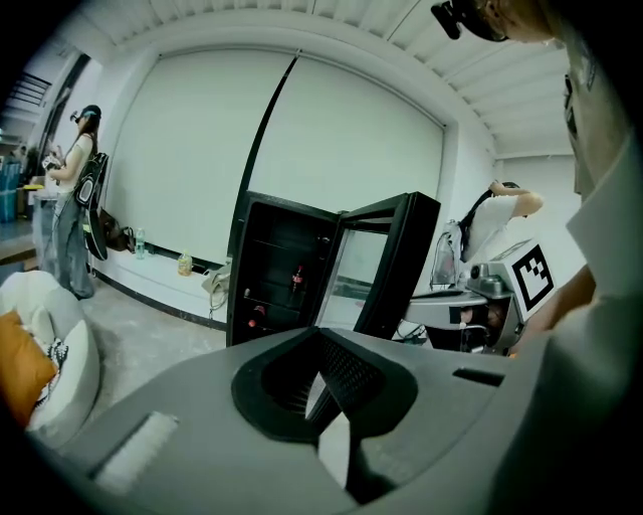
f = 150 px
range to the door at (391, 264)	16.3 centimeters
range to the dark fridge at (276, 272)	82.8 centimeters
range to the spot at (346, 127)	104.8 centimeters
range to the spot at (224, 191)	97.9 centimeters
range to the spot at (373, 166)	115.9 centimeters
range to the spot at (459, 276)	70.5 centimeters
